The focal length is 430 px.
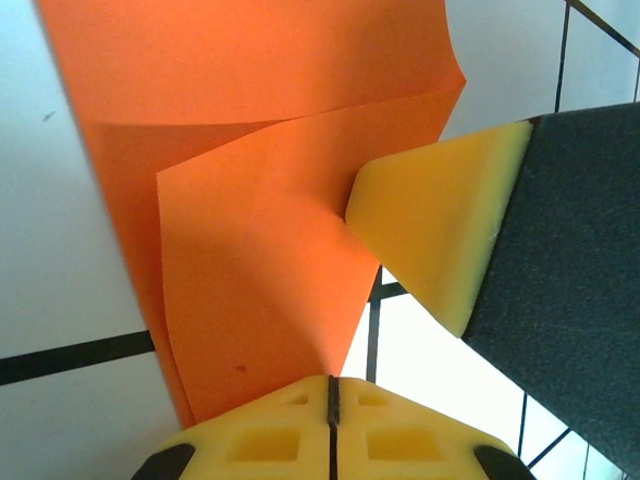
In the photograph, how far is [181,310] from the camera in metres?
0.077

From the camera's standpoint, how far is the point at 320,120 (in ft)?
0.298

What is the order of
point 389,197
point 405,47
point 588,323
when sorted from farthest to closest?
point 405,47 > point 389,197 > point 588,323

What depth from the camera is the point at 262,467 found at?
6.0cm

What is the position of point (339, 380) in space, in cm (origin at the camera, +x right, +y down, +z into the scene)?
(0.4, 2.8, 8.7)

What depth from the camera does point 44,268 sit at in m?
0.063

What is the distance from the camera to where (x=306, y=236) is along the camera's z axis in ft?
0.303

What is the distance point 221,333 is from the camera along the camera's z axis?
0.082 m

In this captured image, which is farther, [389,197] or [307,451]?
[389,197]

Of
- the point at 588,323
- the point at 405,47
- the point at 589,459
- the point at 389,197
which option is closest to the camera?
the point at 588,323

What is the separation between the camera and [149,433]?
0.251 feet

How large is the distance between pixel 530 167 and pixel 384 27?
0.184 feet

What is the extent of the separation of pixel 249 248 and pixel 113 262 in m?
0.025

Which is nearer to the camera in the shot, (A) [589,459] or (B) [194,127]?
(B) [194,127]

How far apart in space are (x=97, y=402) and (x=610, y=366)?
0.078 m

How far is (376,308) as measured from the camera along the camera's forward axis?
111 millimetres

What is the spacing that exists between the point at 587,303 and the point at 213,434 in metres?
0.060

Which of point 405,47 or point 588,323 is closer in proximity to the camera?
point 588,323

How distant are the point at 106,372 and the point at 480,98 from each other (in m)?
0.121

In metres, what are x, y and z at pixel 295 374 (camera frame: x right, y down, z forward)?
(-0.005, 0.030, 0.095)

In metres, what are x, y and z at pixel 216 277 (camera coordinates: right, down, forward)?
(-0.019, 0.007, 0.080)

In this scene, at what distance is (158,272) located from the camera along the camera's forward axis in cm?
7.3

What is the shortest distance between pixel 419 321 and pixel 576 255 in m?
0.067
